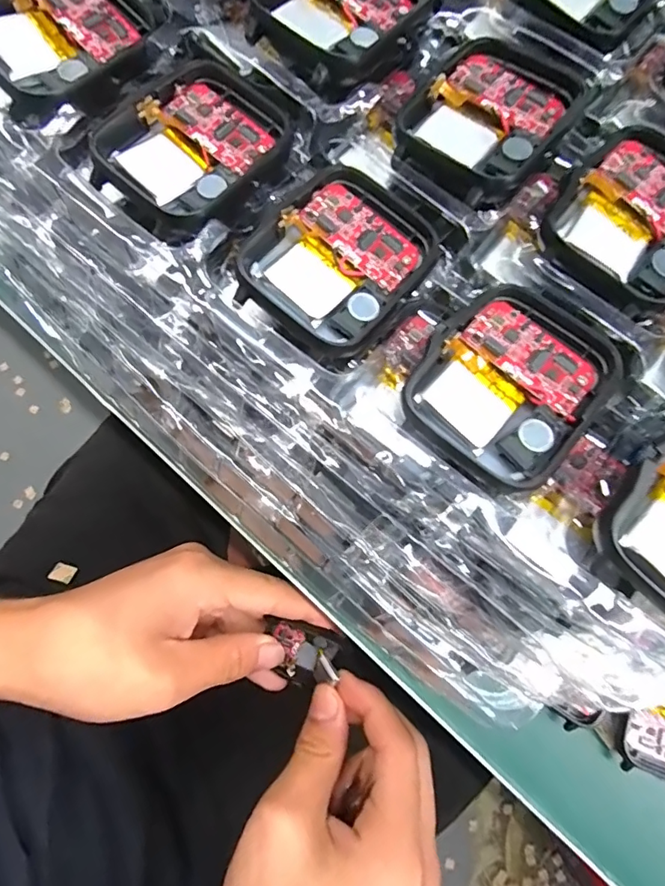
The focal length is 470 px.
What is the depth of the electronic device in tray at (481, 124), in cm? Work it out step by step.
Edges: (537, 53), (435, 184)
True size: about 4.3 cm
Size in the image = sqrt((537 - 435)^2 + (184 - 53)^2) = 166 px
Distance = focal length * true size / size in the image = 470 * 4.3 / 166 = 12.2 cm
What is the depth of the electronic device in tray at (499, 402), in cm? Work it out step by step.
Edges: (568, 309), (454, 456)
True size: about 4.2 cm
Size in the image = sqrt((568 - 454)^2 + (456 - 309)^2) = 186 px
Distance = focal length * true size / size in the image = 470 * 4.2 / 186 = 10.6 cm
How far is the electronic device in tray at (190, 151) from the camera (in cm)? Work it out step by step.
Edges: (252, 87), (127, 213)
True size: about 4.5 cm
Size in the image = sqrt((252 - 127)^2 + (213 - 87)^2) = 177 px
Distance = focal length * true size / size in the image = 470 * 4.5 / 177 = 11.9 cm
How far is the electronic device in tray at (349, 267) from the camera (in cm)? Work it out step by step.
Edges: (387, 190), (282, 329)
True size: about 4.2 cm
Size in the image = sqrt((387 - 282)^2 + (329 - 190)^2) = 174 px
Distance = focal length * true size / size in the image = 470 * 4.2 / 174 = 11.3 cm
